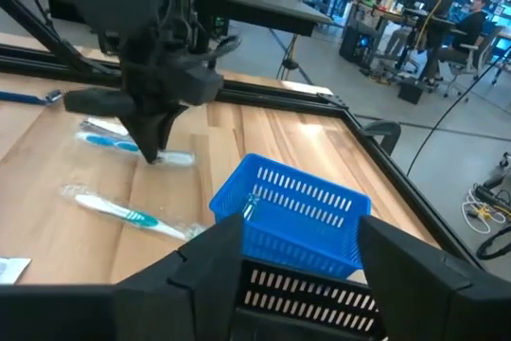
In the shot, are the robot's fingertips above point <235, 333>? yes
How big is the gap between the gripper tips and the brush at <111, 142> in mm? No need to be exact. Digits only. 386
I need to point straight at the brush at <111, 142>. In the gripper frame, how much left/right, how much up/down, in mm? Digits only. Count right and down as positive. -235, 51
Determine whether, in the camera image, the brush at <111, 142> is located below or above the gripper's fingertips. above
